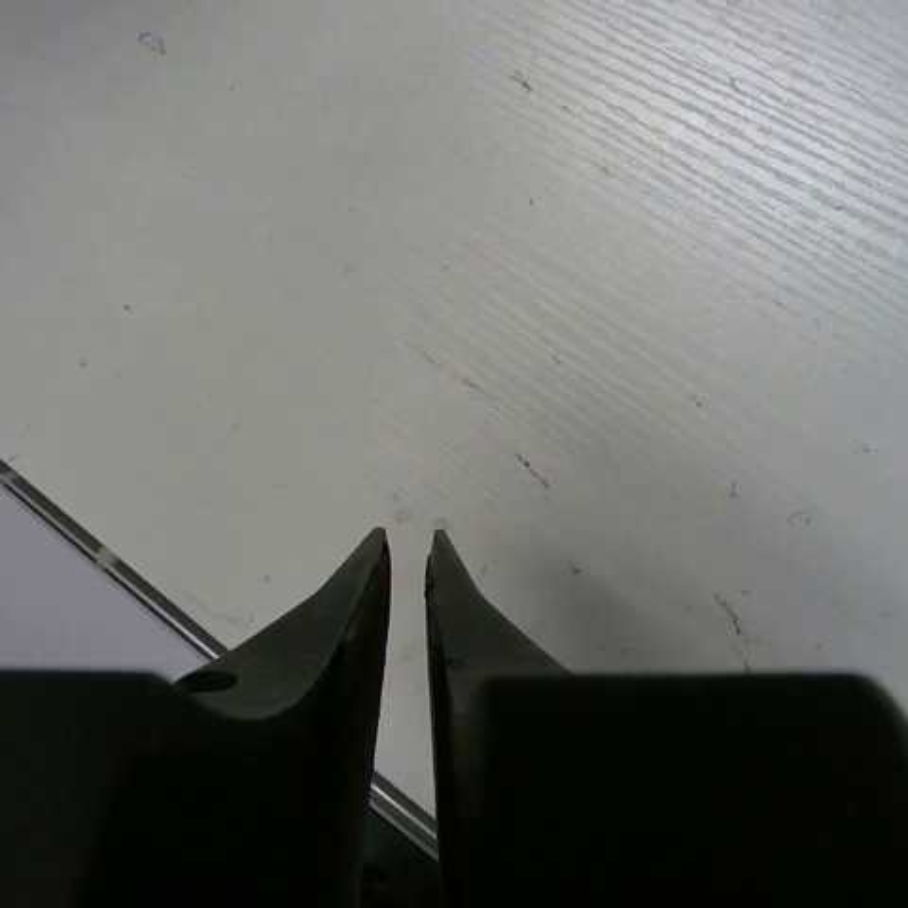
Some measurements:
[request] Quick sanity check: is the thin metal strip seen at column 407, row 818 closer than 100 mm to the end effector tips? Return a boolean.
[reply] False
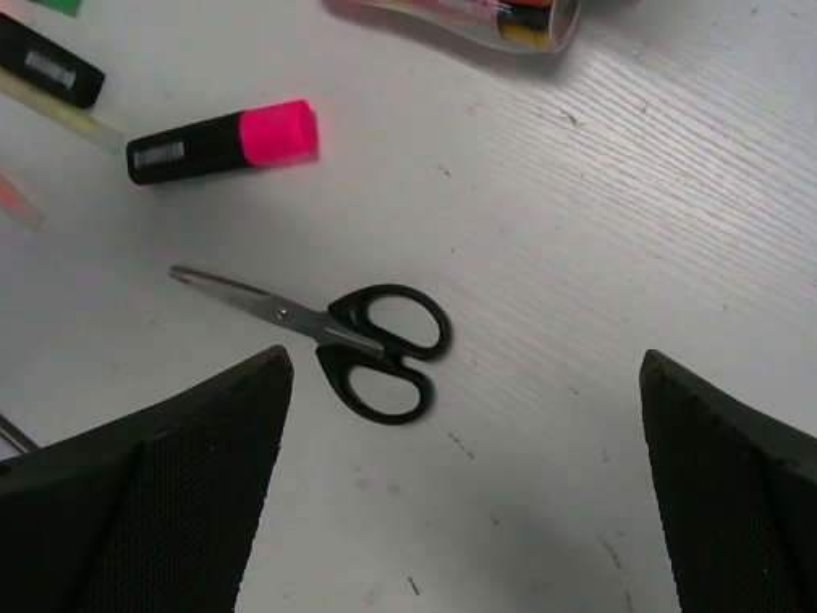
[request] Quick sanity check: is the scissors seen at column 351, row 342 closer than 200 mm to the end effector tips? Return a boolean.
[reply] True
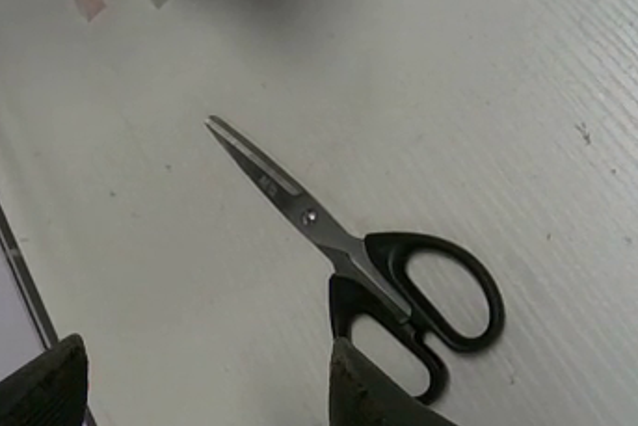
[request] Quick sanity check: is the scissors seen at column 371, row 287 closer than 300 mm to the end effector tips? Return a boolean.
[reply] True
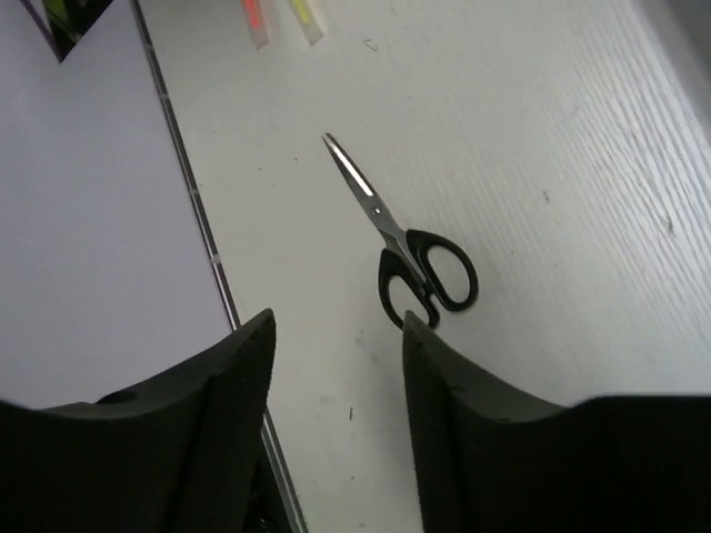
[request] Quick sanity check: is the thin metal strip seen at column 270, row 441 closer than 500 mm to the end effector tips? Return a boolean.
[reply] True
